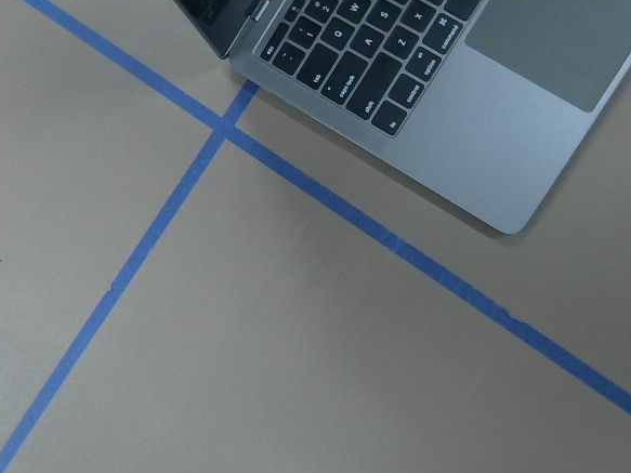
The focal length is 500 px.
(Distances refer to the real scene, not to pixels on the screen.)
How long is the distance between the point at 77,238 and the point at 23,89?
11.4cm

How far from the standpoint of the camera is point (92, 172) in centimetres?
34.0

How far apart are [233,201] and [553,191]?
0.20 m

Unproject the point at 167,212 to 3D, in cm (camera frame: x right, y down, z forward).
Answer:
(-9.9, -1.6, 33.3)

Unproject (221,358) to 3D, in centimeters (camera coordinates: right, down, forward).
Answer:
(-6.1, 7.9, 32.6)

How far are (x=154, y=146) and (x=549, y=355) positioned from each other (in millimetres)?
282

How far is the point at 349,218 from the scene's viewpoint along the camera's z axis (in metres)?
0.32

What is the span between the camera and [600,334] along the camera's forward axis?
0.981 ft

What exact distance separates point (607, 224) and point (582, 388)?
0.10m

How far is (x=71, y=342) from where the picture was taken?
33.8 centimetres

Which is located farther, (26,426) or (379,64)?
(26,426)

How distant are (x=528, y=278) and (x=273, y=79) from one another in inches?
7.91

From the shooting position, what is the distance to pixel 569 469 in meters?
0.30

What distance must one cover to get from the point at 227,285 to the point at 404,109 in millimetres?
158

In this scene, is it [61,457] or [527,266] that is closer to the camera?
[527,266]

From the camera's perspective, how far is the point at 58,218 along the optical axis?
0.34 meters

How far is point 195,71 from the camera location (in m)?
0.33

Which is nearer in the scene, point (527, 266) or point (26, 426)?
point (527, 266)

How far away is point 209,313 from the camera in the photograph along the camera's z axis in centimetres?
32.8

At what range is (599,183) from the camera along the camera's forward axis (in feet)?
0.99

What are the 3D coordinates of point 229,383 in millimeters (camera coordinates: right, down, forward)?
(-55, 95, 325)
